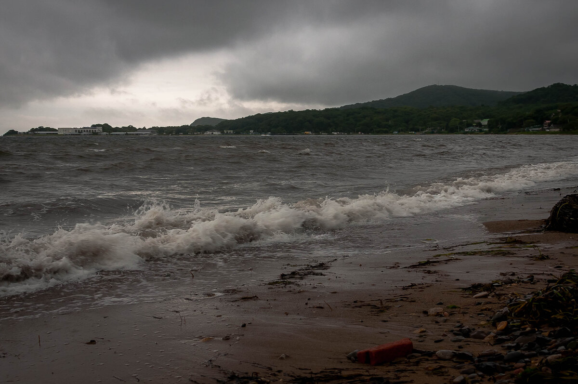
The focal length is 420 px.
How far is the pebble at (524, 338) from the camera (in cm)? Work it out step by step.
Edge pixels: (514, 341), (536, 337)
Real size ≈ 15.5 cm
Size in the image = √((536 - 514)² + (341 - 337)²) = 22 px
Distance = focal length · real size / size in the image = 420 · 15.5 / 22 = 295.9 cm
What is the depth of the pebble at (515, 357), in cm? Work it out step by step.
Edge pixels: (503, 357), (524, 356)
Real size ≈ 13.2 cm
Size in the image = √((524 - 503)² + (357 - 356)²) = 21 px
Distance = focal length · real size / size in the image = 420 · 13.2 / 21 = 264.0 cm
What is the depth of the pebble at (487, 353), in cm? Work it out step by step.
Edge pixels: (478, 355), (498, 353)
Real size ≈ 13.4 cm
Size in the image = √((498 - 478)² + (355 - 353)²) = 20 px
Distance = focal length · real size / size in the image = 420 · 13.4 / 20 = 281.4 cm
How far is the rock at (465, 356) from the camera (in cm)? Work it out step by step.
Edge pixels: (455, 354), (473, 357)
Real size ≈ 12.1 cm
Size in the image = √((473 - 455)² + (357 - 354)²) = 18 px
Distance = focal length · real size / size in the image = 420 · 12.1 / 18 = 282.3 cm
